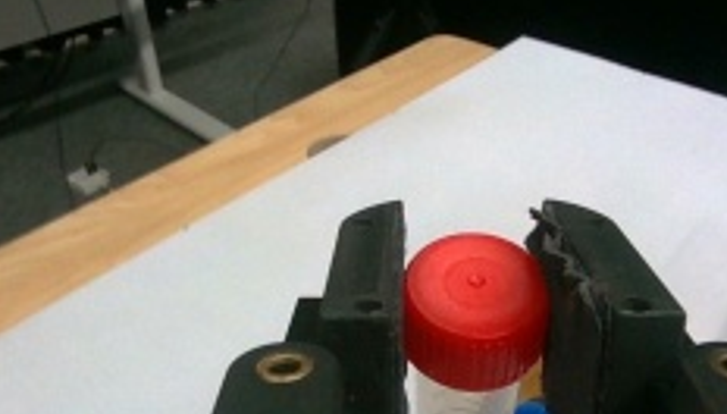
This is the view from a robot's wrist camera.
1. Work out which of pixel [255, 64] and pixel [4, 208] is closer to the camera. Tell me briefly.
Pixel [4, 208].
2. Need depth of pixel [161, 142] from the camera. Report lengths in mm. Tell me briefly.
Pixel [161, 142] sits about 1744 mm away.
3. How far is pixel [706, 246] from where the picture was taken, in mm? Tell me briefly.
403 mm.
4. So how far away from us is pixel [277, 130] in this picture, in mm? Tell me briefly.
Pixel [277, 130] sits about 566 mm away.
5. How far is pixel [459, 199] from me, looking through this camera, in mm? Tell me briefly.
The depth is 448 mm.
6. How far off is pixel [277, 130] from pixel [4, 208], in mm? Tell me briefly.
Looks like 1208 mm.
